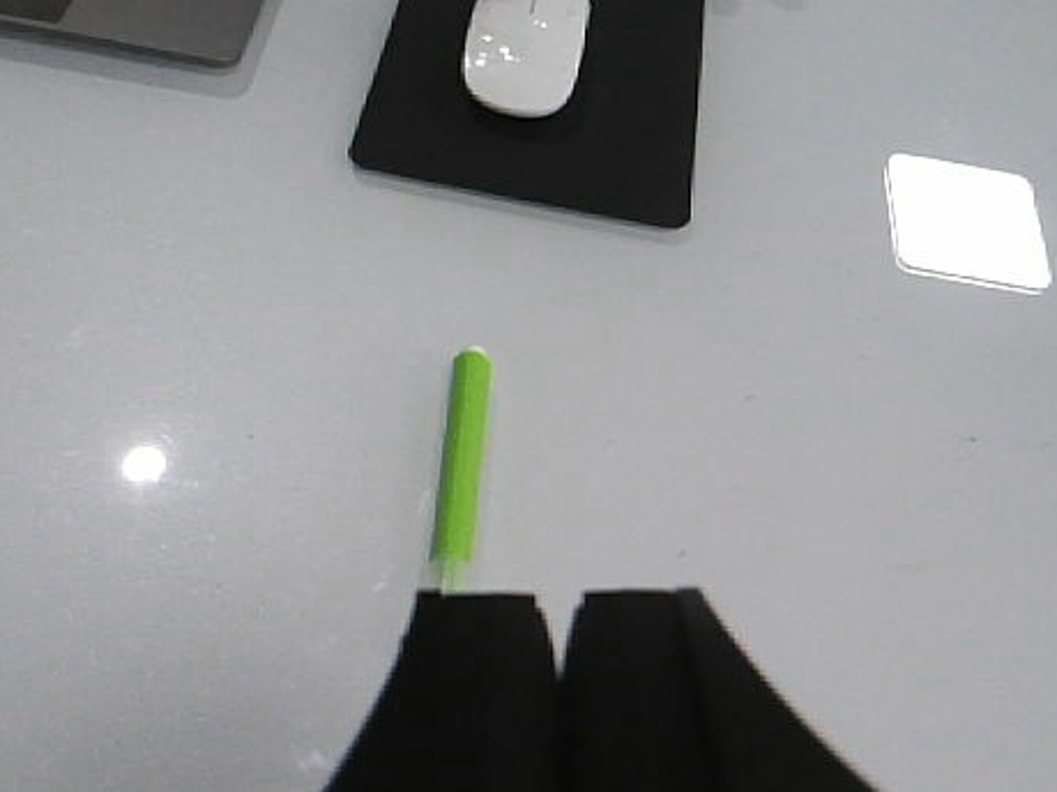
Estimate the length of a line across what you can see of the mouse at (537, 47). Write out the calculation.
Real size ≈ 5.8 cm
Edge pixels: (466, 36), (582, 55)
Apparent size = √((582 - 466)² + (55 - 36)²) = 118 px
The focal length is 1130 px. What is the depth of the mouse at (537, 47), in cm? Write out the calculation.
Distance from the camera = focal length · real size / apparent size = 1130 · 5.8 / 118 = 55.5 cm
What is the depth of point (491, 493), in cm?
43.5
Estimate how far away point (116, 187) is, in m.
0.497
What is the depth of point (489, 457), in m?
0.445
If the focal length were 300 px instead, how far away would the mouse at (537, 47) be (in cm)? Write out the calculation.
Distance from the camera = focal length · real size / apparent size = 300 · 5.8 / 118 = 14.7 cm
